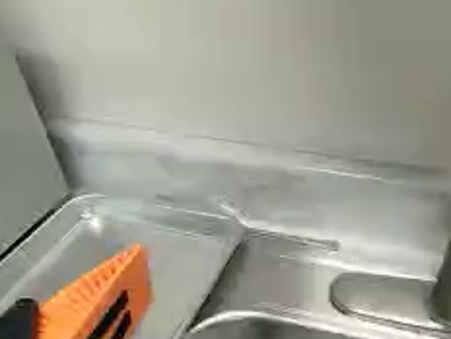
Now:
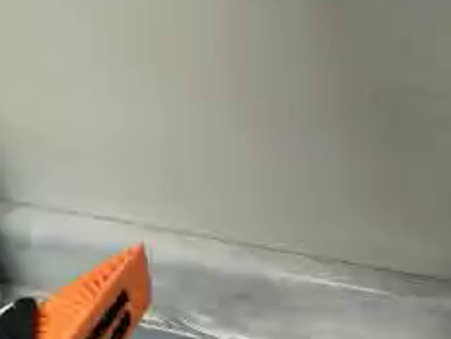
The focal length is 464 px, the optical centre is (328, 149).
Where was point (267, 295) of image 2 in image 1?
[283, 185]
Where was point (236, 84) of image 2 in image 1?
[261, 8]
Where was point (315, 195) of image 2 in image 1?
[322, 100]
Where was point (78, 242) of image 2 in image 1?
[130, 147]
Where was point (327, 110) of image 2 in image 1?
[331, 26]
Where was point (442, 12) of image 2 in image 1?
out of view
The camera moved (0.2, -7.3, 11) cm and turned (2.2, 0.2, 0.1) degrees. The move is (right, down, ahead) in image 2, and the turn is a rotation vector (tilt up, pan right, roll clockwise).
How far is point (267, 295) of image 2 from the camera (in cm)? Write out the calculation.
Match in image 1: (283, 185)
Lens distortion: small
Without the rotation = (283, 185) rotated by (-2.2, -0.2, -0.1) degrees = (281, 203)
Disparity in y = 203 − 295 = -92 px
Pixels from centre = 203 − 149 = 54 px
Depth = (focal length × move down − pixels from centre × move ahead) / disparity = (464 × (-7.3) − 54 × 11) / (-92) = (-3387.2 − 594) / (-92) = -3981.2 / (-92) = 43.3 cm
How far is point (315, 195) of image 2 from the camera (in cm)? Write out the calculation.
Match in image 1: (322, 100)
Lens distortion: small
Without the rotation = (322, 100) rotated by (-2.2, -0.2, -0.1) degrees = (320, 118)
Disparity in y = 118 − 195 = -77 px
Pixels from centre = 118 − 149 = -31 px
Depth = (focal length × move down − pixels from centre × move ahead) / disparity = (464 × (-7.3) − (-31) × 11) / (-77) = (-3387.2 − (-341)) / (-77) = -3046.2 / (-77) = 39.6 cm
